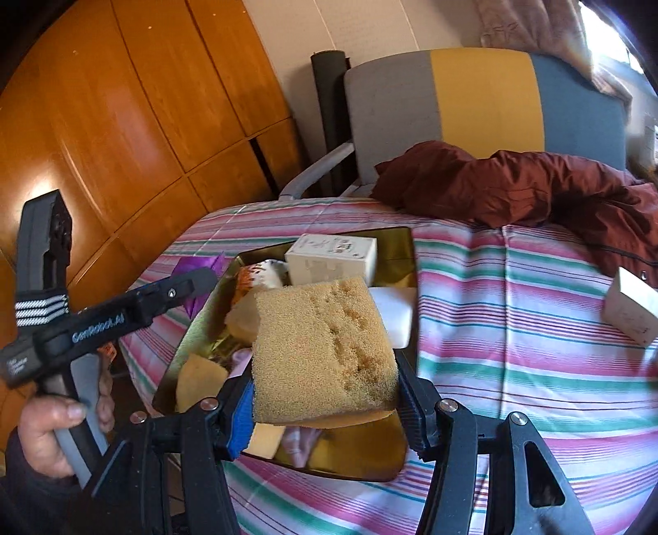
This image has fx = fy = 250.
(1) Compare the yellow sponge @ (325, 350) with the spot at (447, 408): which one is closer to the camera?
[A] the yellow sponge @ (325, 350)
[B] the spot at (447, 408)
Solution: [B]
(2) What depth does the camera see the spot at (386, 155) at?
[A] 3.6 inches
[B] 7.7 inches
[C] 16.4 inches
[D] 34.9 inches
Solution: [D]
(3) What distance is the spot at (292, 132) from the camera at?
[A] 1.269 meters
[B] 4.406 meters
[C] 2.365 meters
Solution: [A]
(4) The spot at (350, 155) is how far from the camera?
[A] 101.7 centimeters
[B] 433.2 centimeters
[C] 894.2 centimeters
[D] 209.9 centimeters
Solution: [A]
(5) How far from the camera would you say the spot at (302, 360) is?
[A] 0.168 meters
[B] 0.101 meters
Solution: [B]
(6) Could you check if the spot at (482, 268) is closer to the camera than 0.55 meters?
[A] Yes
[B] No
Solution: [A]
